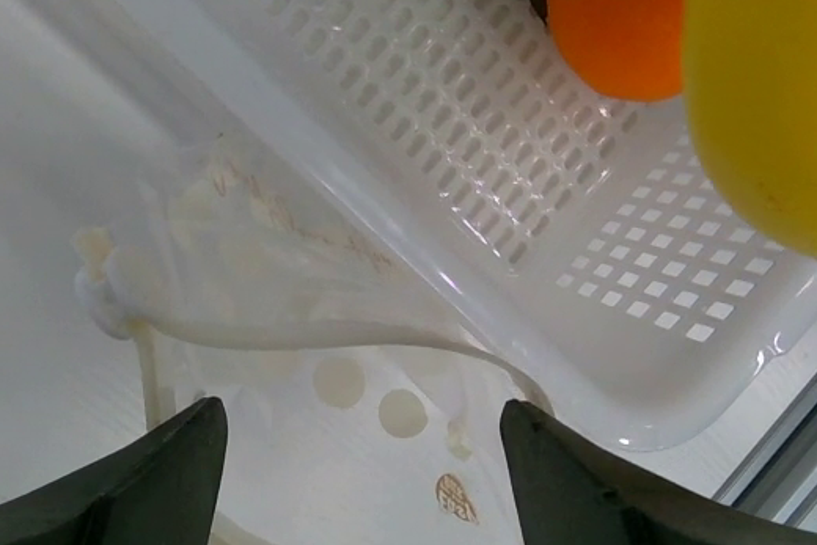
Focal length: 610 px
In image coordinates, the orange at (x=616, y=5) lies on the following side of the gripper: right.
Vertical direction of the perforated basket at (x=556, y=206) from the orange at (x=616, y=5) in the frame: down
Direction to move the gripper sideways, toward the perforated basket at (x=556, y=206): right.
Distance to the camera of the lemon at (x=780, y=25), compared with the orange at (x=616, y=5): closer.
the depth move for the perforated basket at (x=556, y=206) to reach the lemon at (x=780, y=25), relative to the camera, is closer
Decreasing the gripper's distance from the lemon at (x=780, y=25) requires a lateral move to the right.
